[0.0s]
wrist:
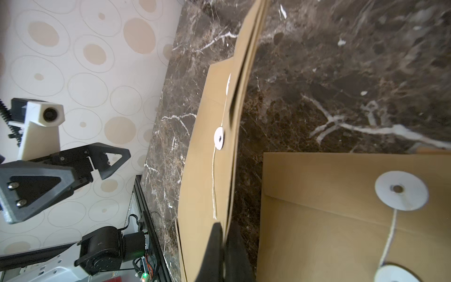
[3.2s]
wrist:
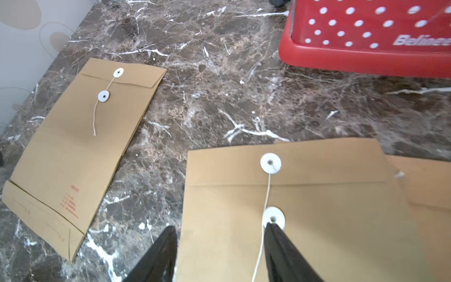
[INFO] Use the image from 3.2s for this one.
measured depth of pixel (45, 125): 0.364 metres.
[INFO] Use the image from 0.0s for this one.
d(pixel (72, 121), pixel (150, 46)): 0.365 metres.
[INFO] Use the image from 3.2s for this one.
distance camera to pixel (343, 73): 0.233 metres.
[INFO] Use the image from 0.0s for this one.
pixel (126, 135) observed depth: 0.635 metres.
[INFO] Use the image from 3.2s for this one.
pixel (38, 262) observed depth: 0.256 metres.
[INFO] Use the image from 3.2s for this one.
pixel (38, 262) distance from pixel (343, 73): 0.536 metres.
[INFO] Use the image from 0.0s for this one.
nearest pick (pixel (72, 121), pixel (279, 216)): Pixel (279, 216).
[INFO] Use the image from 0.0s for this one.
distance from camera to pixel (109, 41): 0.529 metres.
